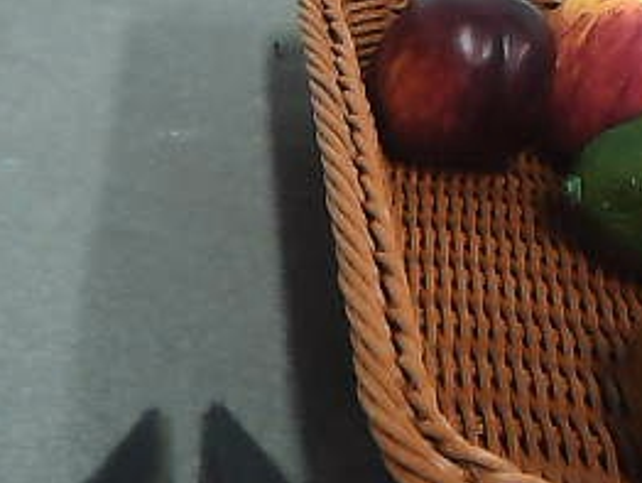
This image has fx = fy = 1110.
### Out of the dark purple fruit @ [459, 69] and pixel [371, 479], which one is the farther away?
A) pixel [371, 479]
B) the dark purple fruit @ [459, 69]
B

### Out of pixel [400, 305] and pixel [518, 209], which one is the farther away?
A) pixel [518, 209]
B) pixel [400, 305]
A

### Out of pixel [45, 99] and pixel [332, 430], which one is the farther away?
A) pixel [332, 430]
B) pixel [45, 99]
B

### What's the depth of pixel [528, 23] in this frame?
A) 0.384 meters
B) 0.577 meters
A

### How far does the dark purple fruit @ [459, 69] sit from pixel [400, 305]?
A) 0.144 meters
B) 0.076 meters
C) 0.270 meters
A

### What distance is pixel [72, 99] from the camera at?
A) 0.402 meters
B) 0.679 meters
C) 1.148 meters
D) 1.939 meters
A

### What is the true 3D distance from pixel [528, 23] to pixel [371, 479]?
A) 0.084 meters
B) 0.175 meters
B

